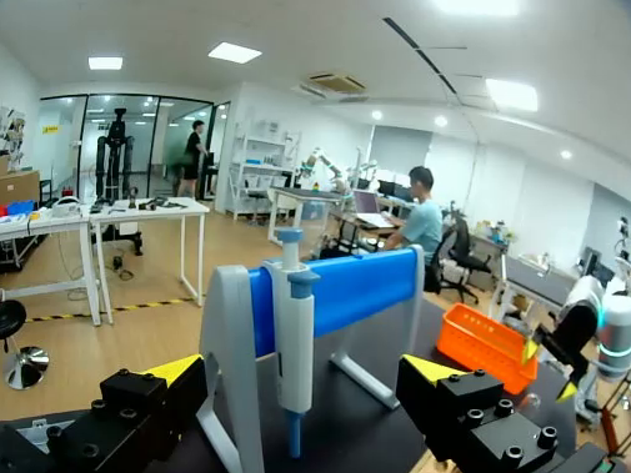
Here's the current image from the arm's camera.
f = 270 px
range to the pipette at 295,351 = 0.18 m
the spot at 251,248 vs the spot at 371,308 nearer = the spot at 371,308
closest to lens, the spot at 109,350 or the spot at 335,124 = the spot at 109,350
additional distance the spot at 168,152 beyond the spot at 351,348 = 4.17 m
the spot at 436,99 depth from viewpoint = 3.38 m
